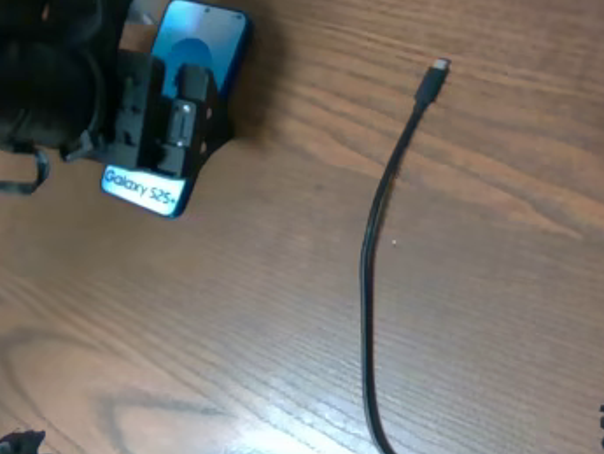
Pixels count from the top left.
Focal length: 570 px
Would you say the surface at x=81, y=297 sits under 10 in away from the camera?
no
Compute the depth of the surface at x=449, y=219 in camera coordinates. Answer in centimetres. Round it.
35 cm
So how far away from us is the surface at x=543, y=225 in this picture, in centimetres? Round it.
33 cm
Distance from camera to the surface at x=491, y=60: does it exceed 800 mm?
no
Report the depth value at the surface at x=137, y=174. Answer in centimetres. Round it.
41 cm
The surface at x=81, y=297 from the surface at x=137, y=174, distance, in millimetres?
105 mm
